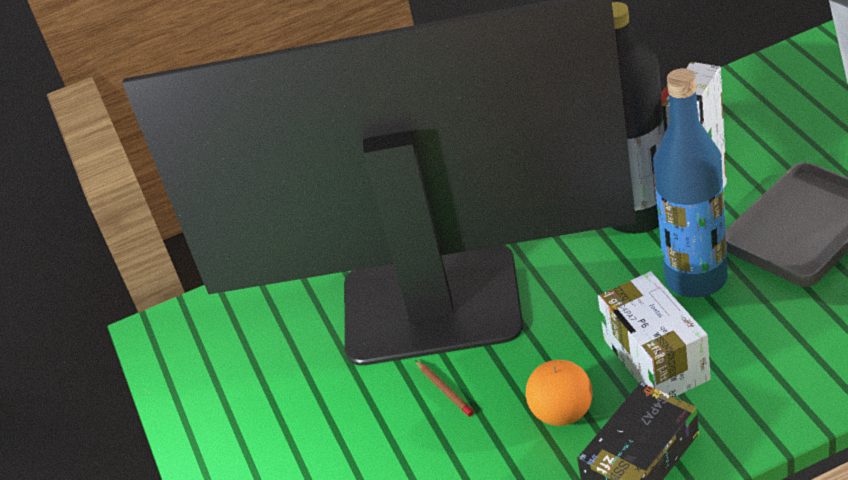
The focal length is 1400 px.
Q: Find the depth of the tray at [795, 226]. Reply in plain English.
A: The distance between the lens and the tray at [795, 226] is 1.73 meters.
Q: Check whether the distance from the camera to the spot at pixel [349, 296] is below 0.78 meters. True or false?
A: False
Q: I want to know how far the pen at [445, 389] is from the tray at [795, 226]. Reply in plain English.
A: The real-world distance between the pen at [445, 389] and the tray at [795, 226] is approximately 0.48 meters.
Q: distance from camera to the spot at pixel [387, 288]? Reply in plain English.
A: Looking through the camera, the spot at pixel [387, 288] is about 1.77 meters away.
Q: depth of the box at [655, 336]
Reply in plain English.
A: The box at [655, 336] lies at roughly 1.54 meters from the camera.
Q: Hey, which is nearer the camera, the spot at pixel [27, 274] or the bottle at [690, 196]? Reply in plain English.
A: In the comparison between the spot at pixel [27, 274] and the bottle at [690, 196], the closer to the camera is the bottle at [690, 196].
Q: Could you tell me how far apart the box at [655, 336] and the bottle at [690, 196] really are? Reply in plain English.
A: From the box at [655, 336] to the bottle at [690, 196] it is 0.16 meters.
